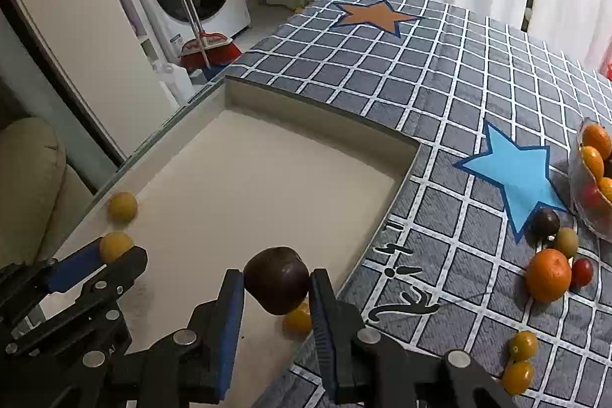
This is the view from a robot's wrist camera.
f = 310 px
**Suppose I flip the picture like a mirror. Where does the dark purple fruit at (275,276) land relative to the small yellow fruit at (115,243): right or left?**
Left.

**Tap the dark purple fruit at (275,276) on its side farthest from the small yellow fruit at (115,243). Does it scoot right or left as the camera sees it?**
Left.

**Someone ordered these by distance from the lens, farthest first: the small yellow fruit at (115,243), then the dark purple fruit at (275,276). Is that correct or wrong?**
Correct.

